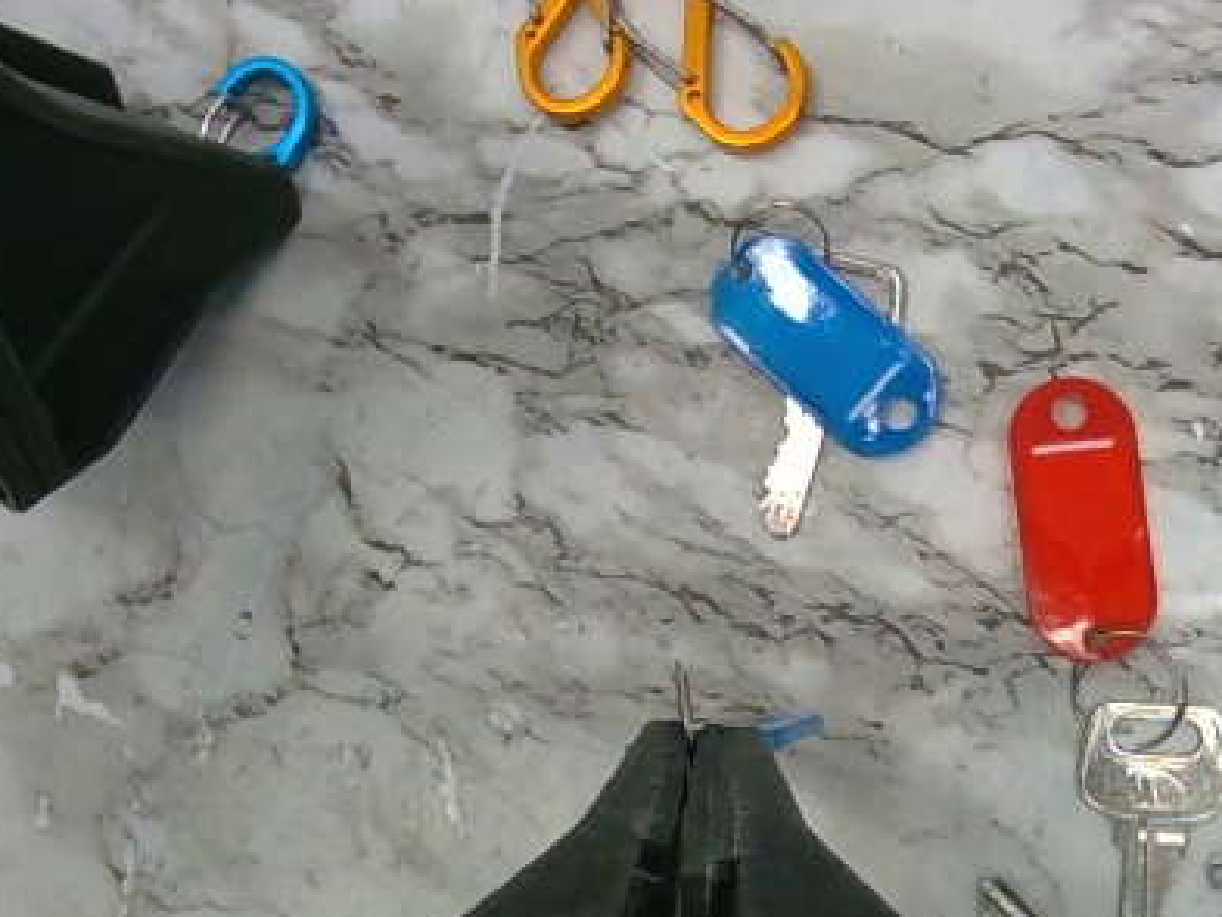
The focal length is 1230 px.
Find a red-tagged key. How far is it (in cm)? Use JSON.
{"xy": [1077, 467], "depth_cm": 20.9}
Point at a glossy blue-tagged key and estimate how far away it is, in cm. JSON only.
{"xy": [788, 309], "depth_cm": 22.0}
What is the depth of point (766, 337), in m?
0.220
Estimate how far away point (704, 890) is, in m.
0.092
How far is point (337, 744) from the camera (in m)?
0.243
